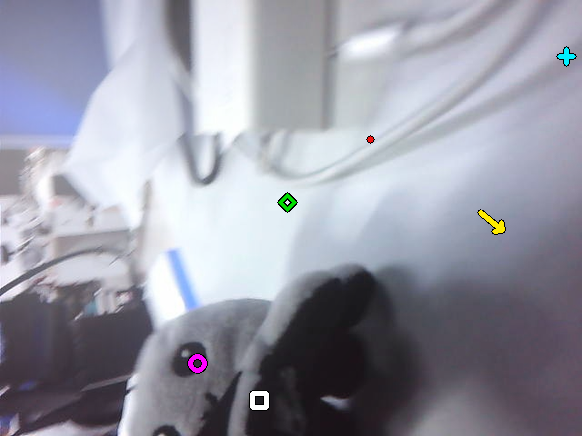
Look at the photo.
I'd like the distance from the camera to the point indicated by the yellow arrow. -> about 8.9 cm
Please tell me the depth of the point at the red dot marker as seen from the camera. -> about 12.2 cm
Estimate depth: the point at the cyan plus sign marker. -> about 7.5 cm
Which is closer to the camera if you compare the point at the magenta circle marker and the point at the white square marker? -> the point at the white square marker
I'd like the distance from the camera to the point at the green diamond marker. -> about 16.6 cm
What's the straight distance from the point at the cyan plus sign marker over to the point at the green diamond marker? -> about 10.8 cm
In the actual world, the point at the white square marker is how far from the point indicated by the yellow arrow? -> about 6.1 cm
